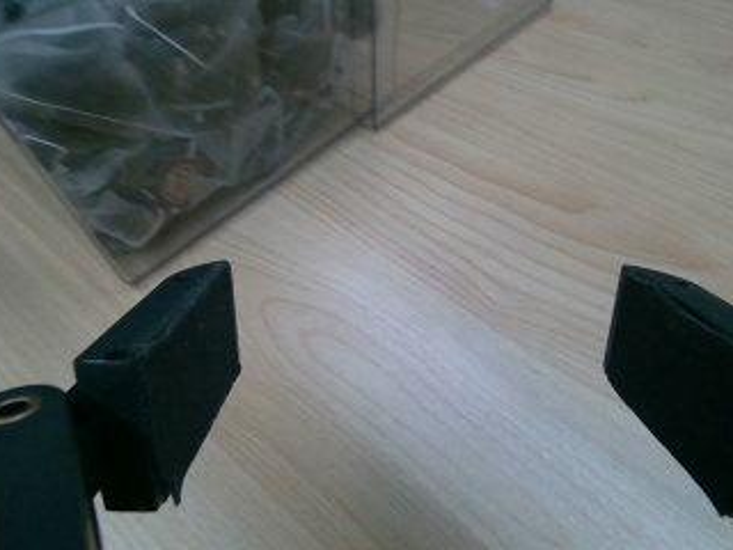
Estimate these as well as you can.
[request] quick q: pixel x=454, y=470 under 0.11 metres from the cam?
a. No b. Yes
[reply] a.
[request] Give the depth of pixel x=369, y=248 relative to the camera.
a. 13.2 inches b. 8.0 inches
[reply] b.
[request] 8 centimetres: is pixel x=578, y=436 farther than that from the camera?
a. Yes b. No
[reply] a.
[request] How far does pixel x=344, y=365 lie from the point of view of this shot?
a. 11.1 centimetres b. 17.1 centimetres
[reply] b.
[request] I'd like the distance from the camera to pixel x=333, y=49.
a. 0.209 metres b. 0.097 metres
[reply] a.
